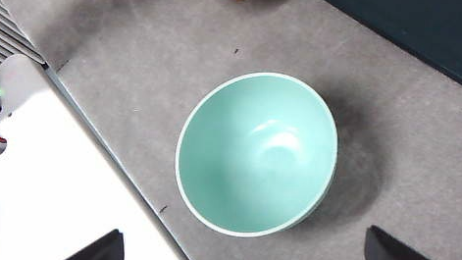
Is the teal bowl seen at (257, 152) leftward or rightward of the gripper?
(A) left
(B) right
B
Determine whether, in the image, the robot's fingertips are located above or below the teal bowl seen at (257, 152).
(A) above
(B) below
B
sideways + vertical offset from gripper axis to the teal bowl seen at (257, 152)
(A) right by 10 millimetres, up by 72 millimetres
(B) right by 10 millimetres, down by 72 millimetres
B
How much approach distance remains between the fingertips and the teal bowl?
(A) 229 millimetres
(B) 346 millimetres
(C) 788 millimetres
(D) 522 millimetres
A
